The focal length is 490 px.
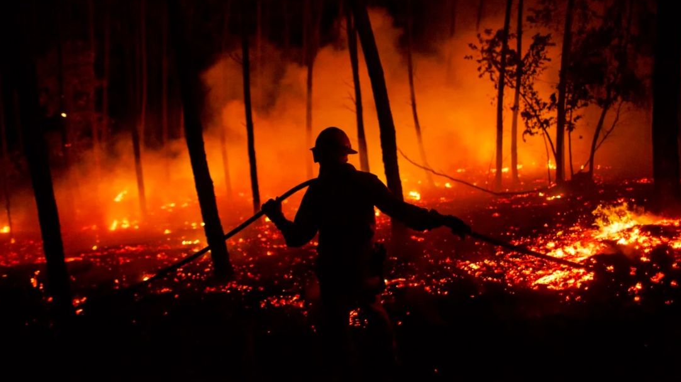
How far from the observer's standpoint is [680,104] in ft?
48.2

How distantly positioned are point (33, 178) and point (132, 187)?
23072 mm

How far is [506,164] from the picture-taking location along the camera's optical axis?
26.1 metres

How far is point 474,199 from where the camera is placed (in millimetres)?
17232

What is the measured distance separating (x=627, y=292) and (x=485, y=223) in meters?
5.96

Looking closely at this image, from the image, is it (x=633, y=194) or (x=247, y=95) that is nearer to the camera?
(x=633, y=194)

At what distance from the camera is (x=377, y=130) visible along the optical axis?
28.0m

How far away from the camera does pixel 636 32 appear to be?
21374 mm

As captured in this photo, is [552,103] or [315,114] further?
[315,114]

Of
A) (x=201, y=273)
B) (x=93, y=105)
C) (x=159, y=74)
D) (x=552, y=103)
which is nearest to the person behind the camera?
(x=201, y=273)

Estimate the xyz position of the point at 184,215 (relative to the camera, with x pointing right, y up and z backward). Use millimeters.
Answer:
(-6981, -1082, -21813)

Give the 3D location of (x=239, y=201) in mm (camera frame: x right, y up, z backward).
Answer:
(-4857, -530, -23505)

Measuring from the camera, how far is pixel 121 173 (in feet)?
93.8

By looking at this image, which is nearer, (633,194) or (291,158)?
(633,194)

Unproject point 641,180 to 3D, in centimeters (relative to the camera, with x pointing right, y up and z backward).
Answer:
(973, 34, -1586)

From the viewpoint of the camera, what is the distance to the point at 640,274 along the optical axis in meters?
6.48

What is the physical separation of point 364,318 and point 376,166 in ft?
66.4

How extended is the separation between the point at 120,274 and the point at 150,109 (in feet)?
78.8

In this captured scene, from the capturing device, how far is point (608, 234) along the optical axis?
345 inches

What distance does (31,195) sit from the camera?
2680 cm

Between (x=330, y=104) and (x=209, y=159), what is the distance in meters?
7.83

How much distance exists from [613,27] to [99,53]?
26.6 m

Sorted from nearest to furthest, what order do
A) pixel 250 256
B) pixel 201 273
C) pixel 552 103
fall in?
pixel 201 273 < pixel 250 256 < pixel 552 103
